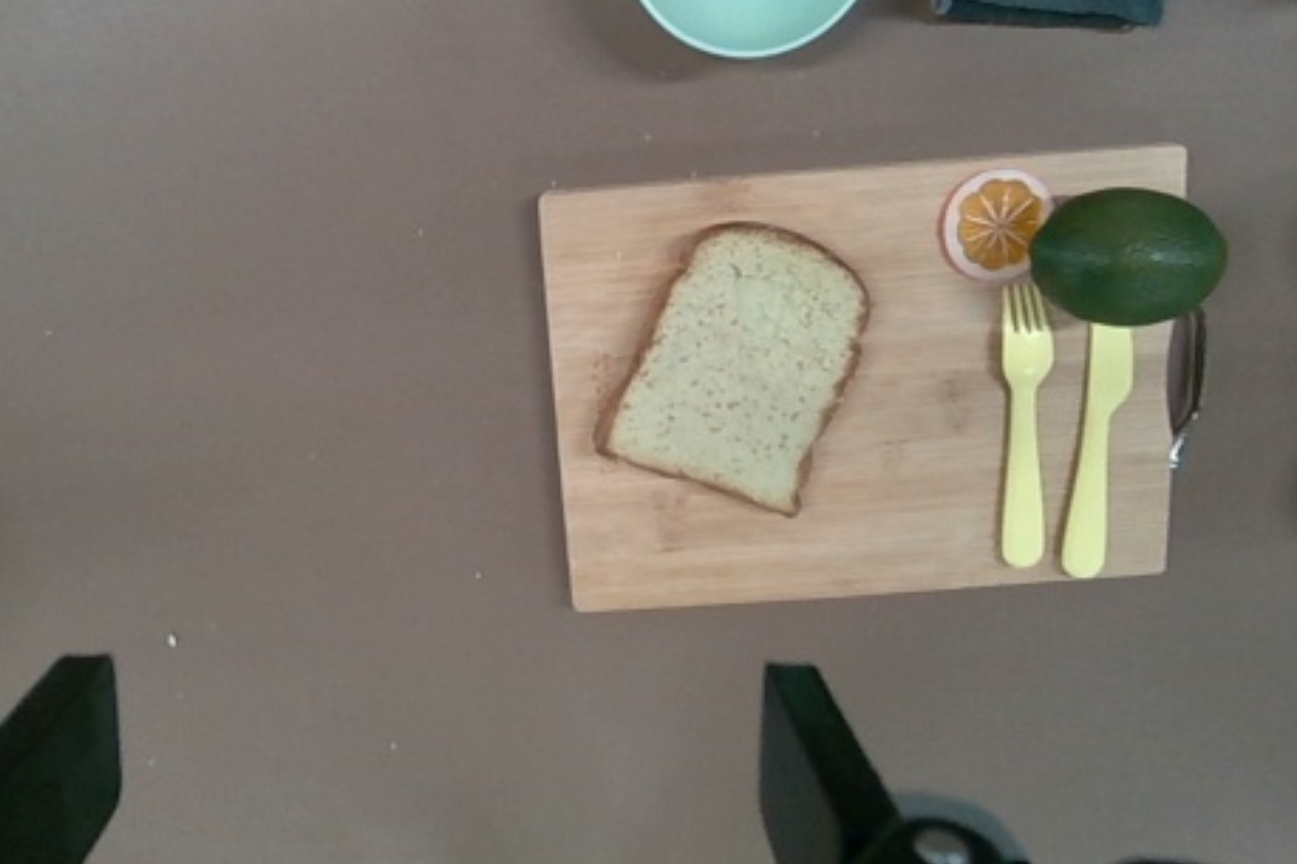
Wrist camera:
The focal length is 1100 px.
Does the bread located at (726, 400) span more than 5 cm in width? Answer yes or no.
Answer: yes
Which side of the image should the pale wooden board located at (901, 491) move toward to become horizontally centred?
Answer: left
